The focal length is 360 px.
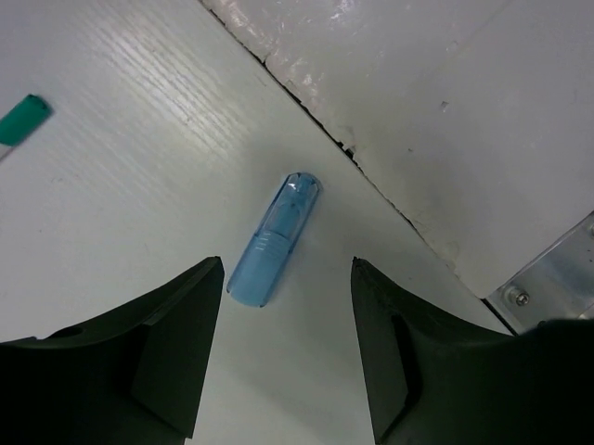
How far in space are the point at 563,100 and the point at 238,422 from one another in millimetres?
286

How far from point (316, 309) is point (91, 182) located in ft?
0.51

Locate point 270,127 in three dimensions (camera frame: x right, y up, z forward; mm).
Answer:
(-17, 53, 202)

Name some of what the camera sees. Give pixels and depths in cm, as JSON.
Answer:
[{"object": "blue cylinder", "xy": [274, 240], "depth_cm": 20.8}, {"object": "metal bracket", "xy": [548, 273], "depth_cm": 21.2}]

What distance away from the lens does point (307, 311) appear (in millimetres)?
233

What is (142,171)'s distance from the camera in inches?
8.14

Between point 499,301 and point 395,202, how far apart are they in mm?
95

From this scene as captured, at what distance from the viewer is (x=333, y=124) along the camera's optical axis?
0.652 ft

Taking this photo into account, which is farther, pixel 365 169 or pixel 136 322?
pixel 365 169

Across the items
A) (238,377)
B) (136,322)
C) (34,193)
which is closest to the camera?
(136,322)

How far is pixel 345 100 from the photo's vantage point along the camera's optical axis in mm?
194

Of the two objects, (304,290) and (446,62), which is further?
(304,290)

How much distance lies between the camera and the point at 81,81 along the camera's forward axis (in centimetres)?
19.3

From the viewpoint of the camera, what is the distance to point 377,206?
215 millimetres

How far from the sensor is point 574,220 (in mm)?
213

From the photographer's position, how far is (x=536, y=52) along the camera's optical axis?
0.619 ft

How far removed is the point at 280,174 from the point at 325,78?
57 mm

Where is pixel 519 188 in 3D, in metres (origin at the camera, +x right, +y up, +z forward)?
(0.126, 0.020, 0.209)
